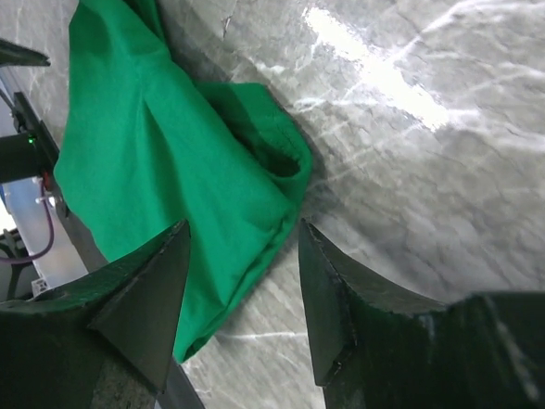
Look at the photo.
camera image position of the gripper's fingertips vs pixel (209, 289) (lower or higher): Higher
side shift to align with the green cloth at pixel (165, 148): Left: 4.6 cm
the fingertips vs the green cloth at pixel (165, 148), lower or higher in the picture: Lower
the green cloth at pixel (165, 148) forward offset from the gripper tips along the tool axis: 6.4 cm
